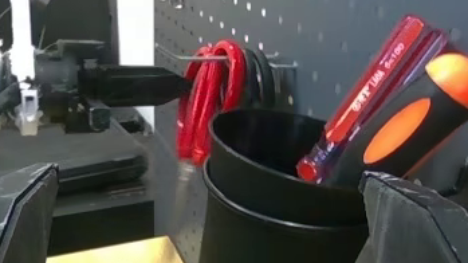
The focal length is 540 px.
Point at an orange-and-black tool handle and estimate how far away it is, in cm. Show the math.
Location: (421, 116)
Edge pixels: (385, 105), (430, 153)
Apparent size = sqrt((430 - 385)^2 + (153 - 105)^2) = 66 px
Real size: about 2.2 cm
Distance = focal length * real size / apparent size = 540 * 2.2 / 66 = 18.0 cm
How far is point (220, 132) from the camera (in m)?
0.24
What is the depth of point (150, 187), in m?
1.01
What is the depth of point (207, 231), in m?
0.23
